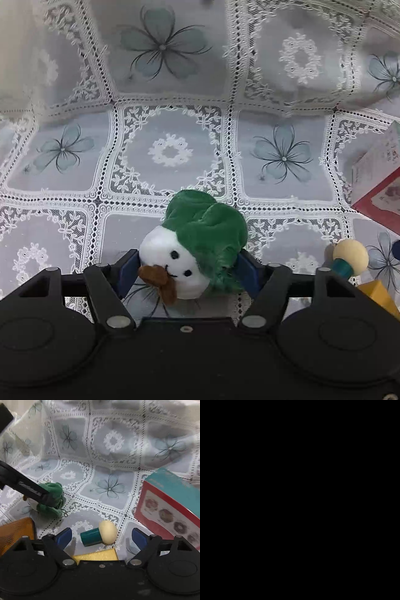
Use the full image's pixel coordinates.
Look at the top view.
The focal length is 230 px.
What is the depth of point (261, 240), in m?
0.191
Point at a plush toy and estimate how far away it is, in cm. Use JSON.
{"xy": [185, 246], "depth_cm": 12.4}
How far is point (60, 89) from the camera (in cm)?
19.2
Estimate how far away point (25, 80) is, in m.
0.175
